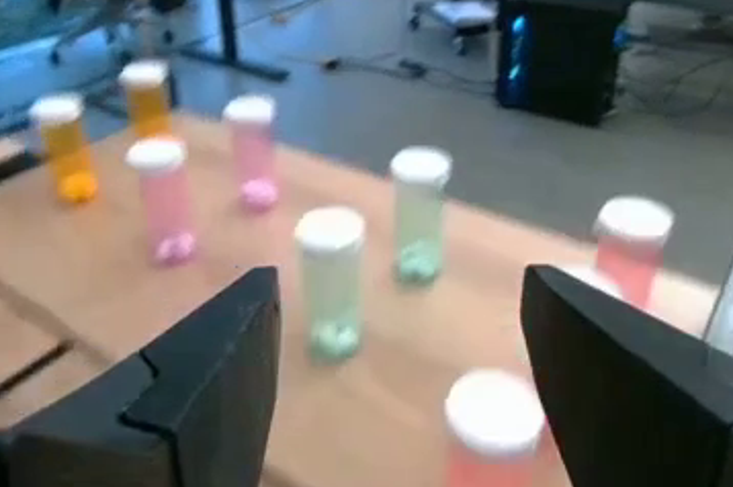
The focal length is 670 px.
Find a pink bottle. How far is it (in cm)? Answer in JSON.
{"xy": [156, 156], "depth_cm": 31.8}
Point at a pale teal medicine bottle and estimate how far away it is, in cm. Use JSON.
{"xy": [420, 166], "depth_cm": 30.2}
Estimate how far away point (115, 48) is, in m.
3.73
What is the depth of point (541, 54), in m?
2.73
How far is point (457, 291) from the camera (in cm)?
32.2
